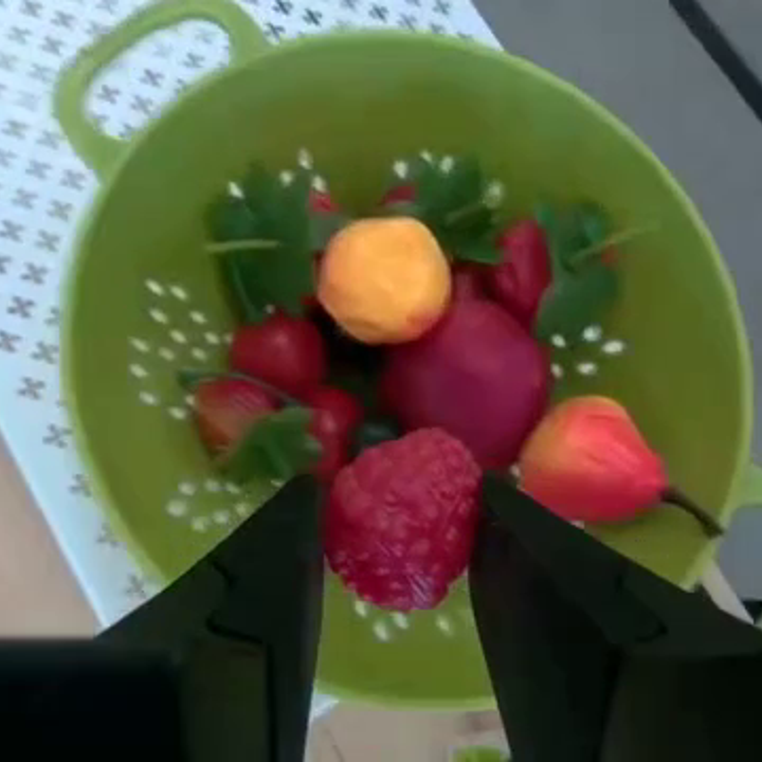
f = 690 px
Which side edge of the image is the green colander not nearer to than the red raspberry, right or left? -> Left.
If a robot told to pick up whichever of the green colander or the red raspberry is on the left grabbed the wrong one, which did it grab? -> The green colander.
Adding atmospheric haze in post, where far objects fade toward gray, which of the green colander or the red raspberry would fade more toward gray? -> The green colander.
